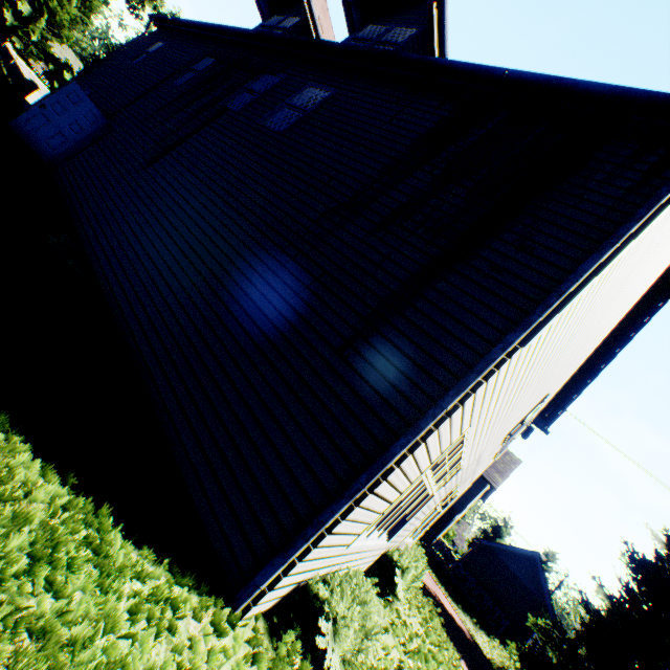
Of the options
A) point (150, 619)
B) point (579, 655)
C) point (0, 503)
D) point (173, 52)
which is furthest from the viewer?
point (579, 655)

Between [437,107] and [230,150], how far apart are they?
4.17 meters

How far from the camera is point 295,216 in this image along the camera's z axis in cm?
532

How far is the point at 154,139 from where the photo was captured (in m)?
8.57

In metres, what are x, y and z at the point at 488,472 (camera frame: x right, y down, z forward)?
(12.58, 11.29, 27.47)

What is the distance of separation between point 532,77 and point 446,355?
4.29 metres

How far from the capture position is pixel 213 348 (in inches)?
174

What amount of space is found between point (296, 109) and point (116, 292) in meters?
5.23

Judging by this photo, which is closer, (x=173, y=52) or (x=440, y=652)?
(x=440, y=652)

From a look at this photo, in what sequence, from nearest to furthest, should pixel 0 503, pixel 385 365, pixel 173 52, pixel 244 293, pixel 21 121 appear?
pixel 0 503, pixel 385 365, pixel 244 293, pixel 21 121, pixel 173 52

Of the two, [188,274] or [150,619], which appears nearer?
[150,619]

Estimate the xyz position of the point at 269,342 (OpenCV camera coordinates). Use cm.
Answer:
(-82, 10, 419)

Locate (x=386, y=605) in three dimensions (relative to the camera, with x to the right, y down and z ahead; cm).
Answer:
(95, 496, 614)

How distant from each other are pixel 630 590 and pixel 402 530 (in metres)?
20.7

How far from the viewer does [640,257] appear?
456 cm

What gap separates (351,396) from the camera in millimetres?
3523

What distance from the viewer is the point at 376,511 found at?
3.68m

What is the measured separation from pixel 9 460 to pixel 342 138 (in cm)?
627

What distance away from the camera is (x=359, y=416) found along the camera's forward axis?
3.39 metres

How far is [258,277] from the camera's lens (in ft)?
15.9

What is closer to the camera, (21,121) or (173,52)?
(21,121)

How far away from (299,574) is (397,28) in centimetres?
1127

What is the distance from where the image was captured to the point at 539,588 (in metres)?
22.8
